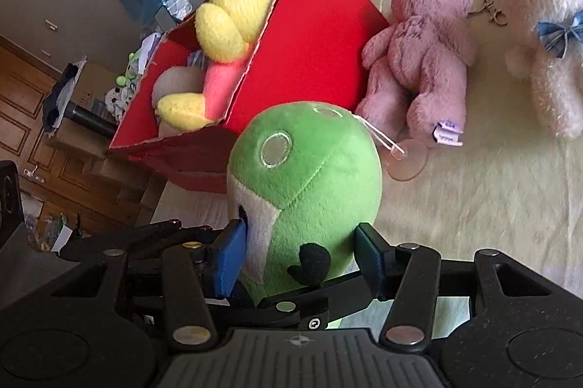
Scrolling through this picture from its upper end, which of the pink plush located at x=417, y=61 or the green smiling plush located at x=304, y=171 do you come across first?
The pink plush
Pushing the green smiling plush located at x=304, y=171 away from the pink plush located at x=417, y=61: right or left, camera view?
Left
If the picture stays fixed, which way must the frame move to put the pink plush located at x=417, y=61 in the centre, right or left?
Right
